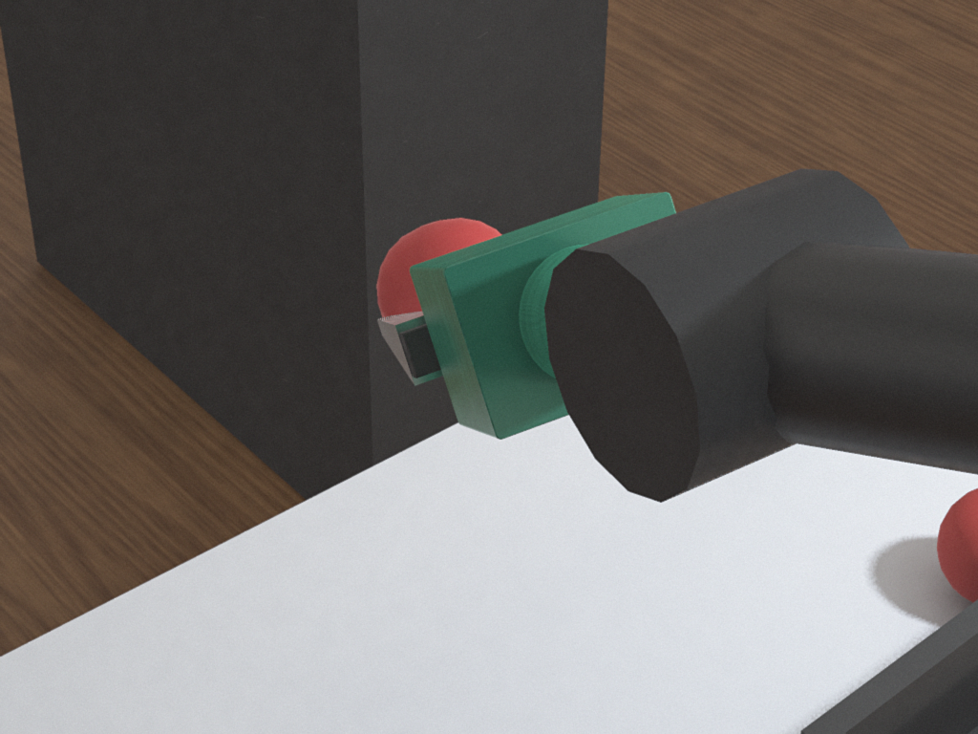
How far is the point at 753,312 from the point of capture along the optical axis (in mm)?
467

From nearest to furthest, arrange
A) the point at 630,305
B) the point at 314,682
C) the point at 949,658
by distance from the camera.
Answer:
the point at 630,305 < the point at 949,658 < the point at 314,682

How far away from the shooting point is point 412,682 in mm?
917

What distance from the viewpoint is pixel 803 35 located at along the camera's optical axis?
3.087 metres

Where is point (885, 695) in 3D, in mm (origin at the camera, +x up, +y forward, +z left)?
(-135, 813, -164)

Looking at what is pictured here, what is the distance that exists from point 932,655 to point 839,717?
57mm

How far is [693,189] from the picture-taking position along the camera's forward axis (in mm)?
2728

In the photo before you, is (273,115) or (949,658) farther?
(273,115)

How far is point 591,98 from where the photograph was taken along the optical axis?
6.505 feet

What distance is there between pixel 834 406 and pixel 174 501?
180.1cm

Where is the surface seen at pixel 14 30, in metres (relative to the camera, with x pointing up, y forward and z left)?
(0.398, 2.328, 0.561)

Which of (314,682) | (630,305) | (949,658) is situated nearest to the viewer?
(630,305)

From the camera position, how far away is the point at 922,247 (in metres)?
2.621

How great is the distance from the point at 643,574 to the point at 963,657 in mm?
185

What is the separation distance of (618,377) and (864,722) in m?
0.368

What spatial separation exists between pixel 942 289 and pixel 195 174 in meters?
1.716

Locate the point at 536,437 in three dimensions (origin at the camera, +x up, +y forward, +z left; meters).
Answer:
(-0.038, 1.060, -0.025)

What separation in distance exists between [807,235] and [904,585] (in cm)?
52.6

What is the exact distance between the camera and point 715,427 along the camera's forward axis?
0.466 metres

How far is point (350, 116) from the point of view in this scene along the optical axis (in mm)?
1800

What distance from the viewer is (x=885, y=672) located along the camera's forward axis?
2.700ft

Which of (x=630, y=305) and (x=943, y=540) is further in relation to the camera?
(x=943, y=540)
